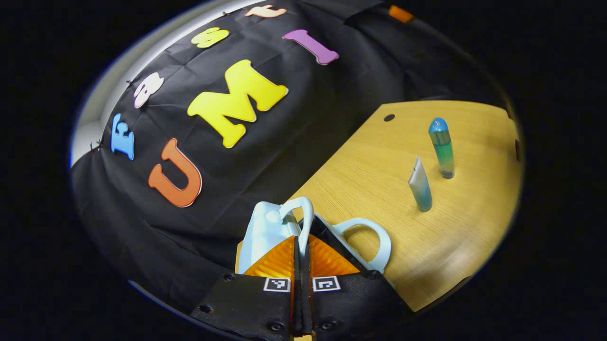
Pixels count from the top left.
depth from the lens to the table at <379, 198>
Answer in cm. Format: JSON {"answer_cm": 32.4}
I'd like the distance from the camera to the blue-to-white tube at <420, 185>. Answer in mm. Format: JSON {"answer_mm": 150}
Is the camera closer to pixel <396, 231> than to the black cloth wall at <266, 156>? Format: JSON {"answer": true}
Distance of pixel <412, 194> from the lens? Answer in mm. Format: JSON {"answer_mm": 262}
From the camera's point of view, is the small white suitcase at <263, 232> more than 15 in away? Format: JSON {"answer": false}
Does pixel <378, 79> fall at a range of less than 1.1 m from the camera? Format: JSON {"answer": true}
